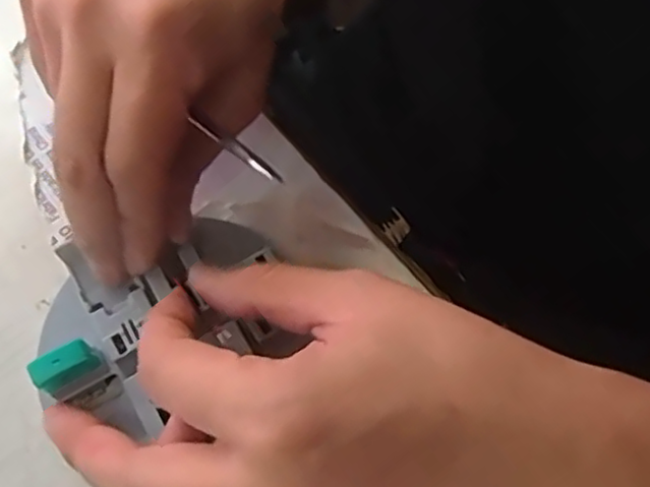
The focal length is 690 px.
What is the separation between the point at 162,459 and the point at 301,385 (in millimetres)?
52

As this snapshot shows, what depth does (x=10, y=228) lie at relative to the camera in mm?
277

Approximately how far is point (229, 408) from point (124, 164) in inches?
3.39

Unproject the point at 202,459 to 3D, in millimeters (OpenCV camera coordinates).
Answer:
(-34, 60, 190)

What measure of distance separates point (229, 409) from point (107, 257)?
0.09 meters

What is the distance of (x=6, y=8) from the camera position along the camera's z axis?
31.0 centimetres

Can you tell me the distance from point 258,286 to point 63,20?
10.2cm

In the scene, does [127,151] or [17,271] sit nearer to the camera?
[127,151]

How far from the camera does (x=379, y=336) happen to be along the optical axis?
18.9 centimetres

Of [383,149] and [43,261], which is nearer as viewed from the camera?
[43,261]

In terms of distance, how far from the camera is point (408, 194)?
415mm

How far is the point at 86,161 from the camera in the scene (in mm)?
214

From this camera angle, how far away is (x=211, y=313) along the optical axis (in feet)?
0.81

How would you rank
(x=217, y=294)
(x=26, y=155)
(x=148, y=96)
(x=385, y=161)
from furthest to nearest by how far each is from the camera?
1. (x=385, y=161)
2. (x=26, y=155)
3. (x=217, y=294)
4. (x=148, y=96)

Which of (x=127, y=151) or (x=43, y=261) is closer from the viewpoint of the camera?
(x=127, y=151)

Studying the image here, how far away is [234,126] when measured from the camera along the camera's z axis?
0.813ft

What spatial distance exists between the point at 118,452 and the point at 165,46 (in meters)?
0.12

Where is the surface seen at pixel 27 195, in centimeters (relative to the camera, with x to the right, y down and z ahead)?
(-12.5, -2.0, 28.3)

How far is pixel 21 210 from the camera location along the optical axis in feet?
0.92

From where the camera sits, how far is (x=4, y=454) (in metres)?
0.25

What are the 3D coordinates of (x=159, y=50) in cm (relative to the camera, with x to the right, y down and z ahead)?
(-4.9, -5.7, 20.0)

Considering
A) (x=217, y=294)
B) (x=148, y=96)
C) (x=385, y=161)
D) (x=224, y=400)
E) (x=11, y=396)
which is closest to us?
(x=224, y=400)
